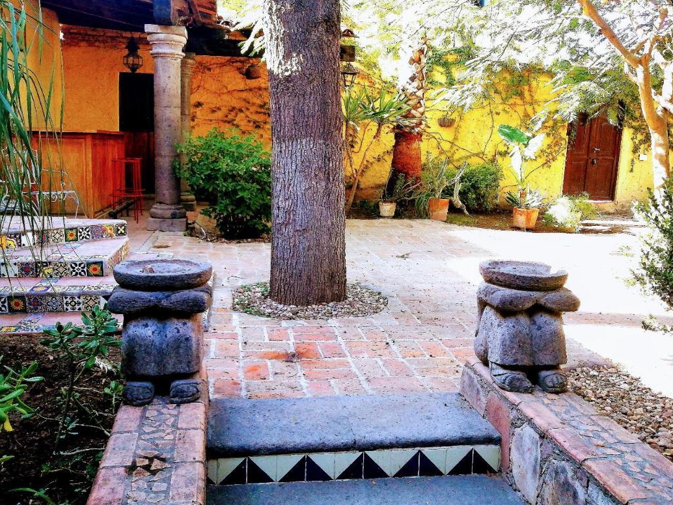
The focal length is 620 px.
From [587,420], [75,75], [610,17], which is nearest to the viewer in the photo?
[587,420]

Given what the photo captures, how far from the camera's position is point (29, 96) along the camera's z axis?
149 cm

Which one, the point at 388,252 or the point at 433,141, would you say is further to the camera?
the point at 433,141

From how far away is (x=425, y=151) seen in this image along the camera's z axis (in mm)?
12869

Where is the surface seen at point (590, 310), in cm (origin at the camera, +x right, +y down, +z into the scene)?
(223, 51, 548)

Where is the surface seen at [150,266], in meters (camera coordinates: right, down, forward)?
(-0.89, 0.07, 2.96)

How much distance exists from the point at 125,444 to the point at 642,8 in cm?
917

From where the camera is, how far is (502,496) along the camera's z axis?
2754 mm

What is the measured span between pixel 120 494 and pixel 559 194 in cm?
1336

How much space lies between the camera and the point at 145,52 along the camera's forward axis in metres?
11.9

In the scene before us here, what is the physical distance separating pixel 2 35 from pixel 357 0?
7.43 meters

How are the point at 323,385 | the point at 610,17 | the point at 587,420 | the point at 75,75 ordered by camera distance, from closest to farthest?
the point at 587,420 < the point at 323,385 < the point at 610,17 < the point at 75,75

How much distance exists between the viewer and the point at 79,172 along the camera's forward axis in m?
7.79

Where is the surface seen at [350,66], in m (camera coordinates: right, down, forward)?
(0.25, -3.37, 11.22)

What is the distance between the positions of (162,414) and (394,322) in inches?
100.0

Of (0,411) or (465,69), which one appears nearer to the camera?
(0,411)

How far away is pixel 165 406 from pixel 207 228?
6.50 m

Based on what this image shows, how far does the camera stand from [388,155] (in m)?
12.8

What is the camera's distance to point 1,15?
1.54 meters

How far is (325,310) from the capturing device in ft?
16.4

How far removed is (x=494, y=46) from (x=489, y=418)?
352 inches

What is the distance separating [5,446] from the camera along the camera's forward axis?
102 inches

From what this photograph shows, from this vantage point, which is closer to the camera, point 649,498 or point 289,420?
point 649,498
